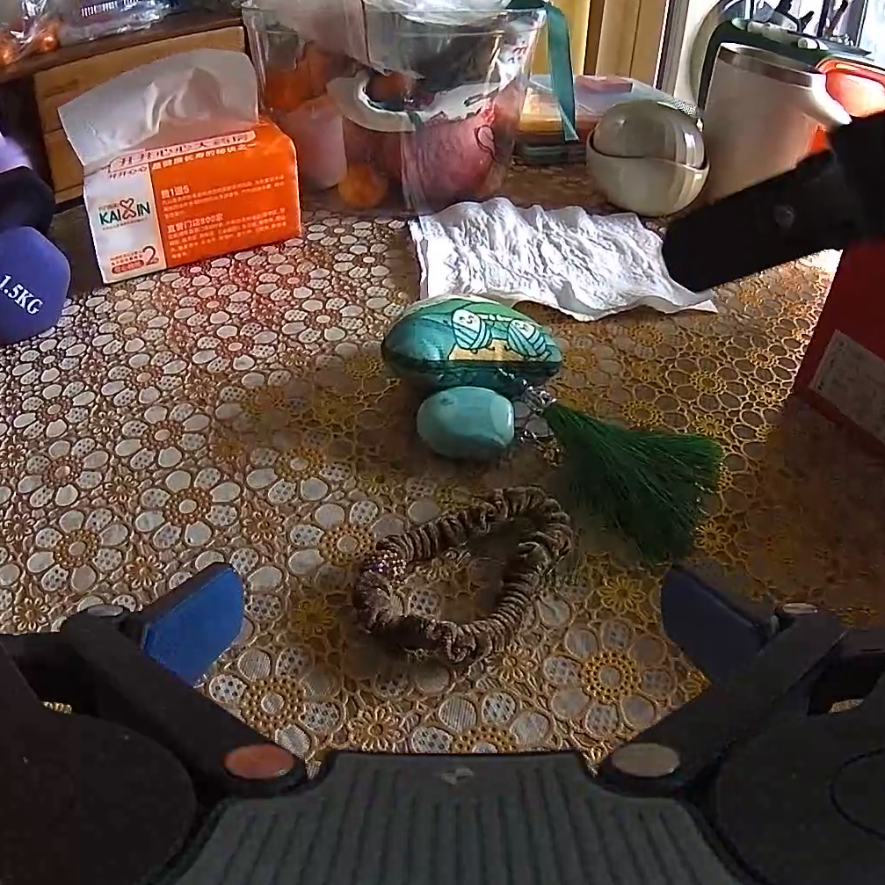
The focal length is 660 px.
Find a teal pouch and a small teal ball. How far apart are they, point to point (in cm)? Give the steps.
Teal pouch: at (469, 344), depth ≈ 25.8 cm
Small teal ball: at (465, 424), depth ≈ 25.2 cm
Difference across the image ≈ 3.1 cm
Depth difference = 25.8 − 25.2 = 0.6 cm
Distance = √(difference across the image² + depth difference²) = √(3.1² + 0.6²) = 3.2 cm
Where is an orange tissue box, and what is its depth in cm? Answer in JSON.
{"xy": [196, 195], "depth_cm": 34.3}
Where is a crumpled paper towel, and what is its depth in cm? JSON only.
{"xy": [548, 257], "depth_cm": 39.2}
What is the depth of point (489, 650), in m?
0.189
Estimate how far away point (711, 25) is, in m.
1.565
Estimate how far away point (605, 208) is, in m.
0.462
